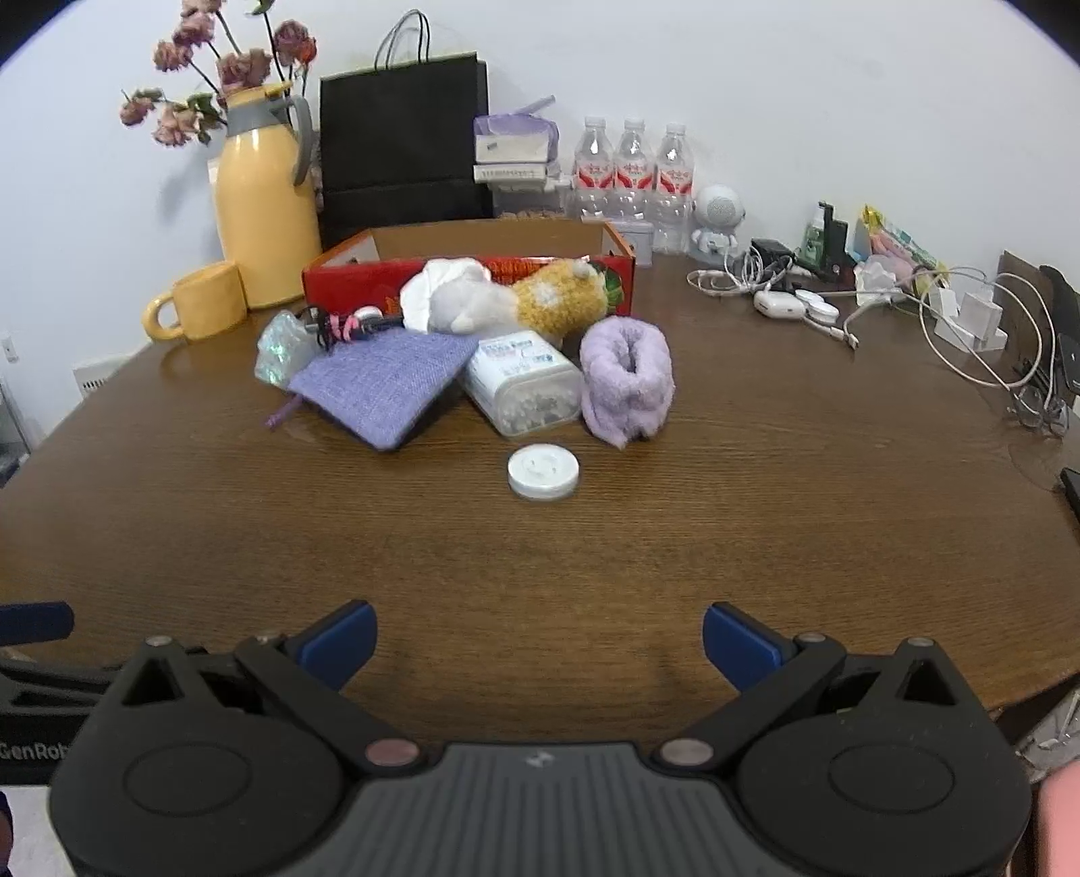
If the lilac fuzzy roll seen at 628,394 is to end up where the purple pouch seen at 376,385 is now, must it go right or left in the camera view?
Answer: Left.
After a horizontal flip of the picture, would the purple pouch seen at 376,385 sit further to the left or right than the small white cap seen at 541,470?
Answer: Right.
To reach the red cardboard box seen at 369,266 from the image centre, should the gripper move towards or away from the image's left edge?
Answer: Towards.
